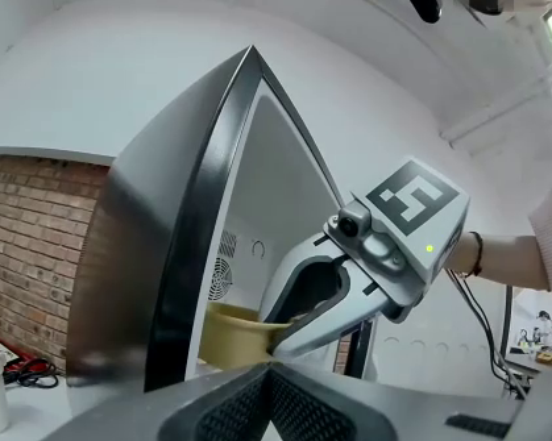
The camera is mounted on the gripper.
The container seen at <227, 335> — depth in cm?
Around 13.9 cm.
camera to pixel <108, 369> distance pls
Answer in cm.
Around 8.6 cm.
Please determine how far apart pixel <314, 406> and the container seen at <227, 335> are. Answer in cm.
Around 10.4 cm.
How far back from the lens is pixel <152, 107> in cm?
Around 80.0 cm.
